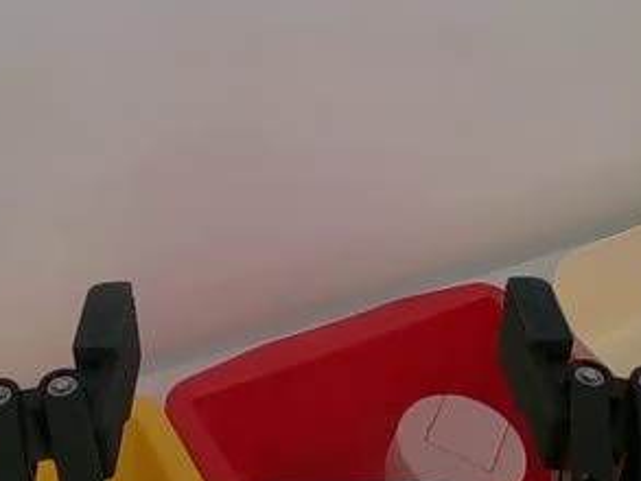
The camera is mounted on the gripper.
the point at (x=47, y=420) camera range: 0.14 m
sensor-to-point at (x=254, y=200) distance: 0.43 m
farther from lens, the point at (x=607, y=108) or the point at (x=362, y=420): the point at (x=607, y=108)
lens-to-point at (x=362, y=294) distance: 0.52 m
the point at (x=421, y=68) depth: 0.43 m
